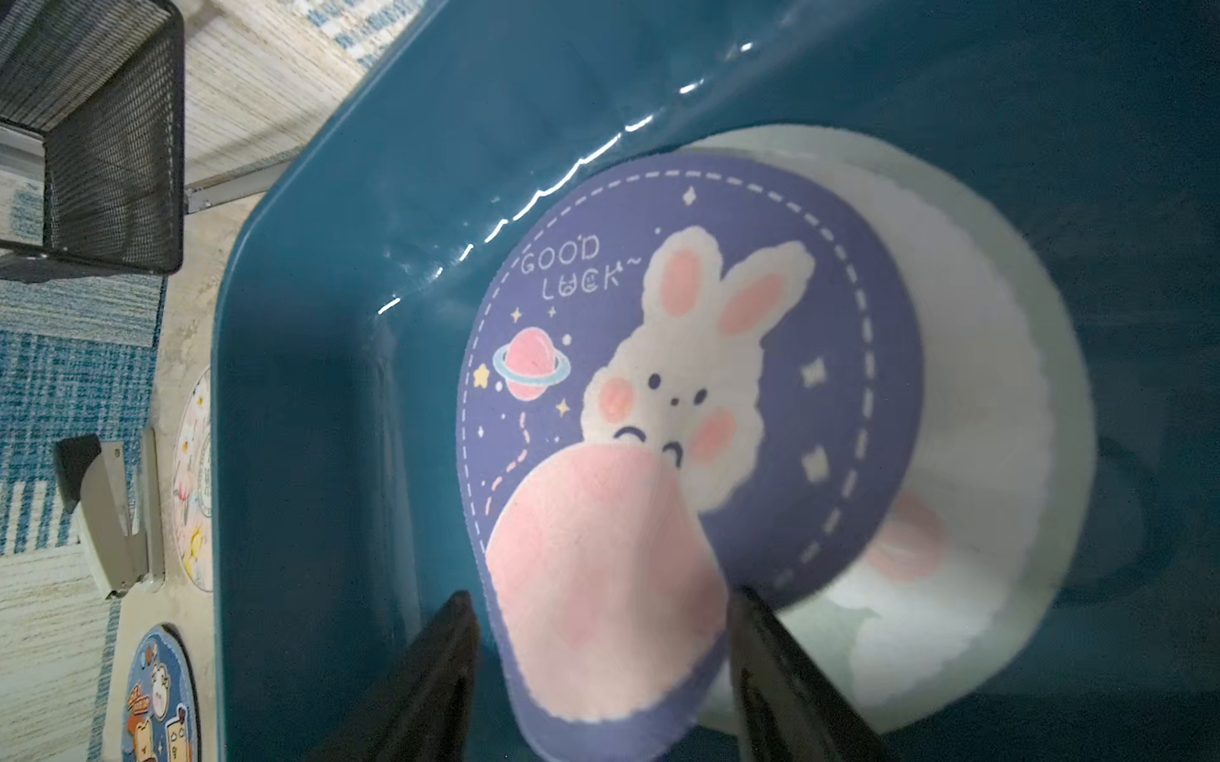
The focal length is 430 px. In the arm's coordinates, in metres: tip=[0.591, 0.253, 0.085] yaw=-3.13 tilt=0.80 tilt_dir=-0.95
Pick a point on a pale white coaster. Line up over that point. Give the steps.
Pale white coaster: at (991, 395)
Where the gripper would land: (683, 571)
Gap right in the picture ≈ 0.081 m
Gap up in the picture ≈ 0.049 m
Picture right, in the arm's axes = (cos(yaw), sin(yaw)) = (cos(-3.13), sin(-3.13)) = (-1.000, -0.012)
Picture up, in the arm's axes = (-sin(yaw), cos(yaw)) = (0.012, -1.000)
Move = gap right × picture right + gap up × picture up = 0.081 × (-1.000, -0.012) + 0.049 × (0.012, -1.000) = (-0.080, -0.050) m
Goal = tip + move = (0.591, 0.253) + (-0.080, -0.050) = (0.511, 0.203) m
Length of the move = √((-0.080)² + (-0.050)²) = 0.094 m
Already lined up (within 0.02 m)? 0.094 ≥ 0.02, so no
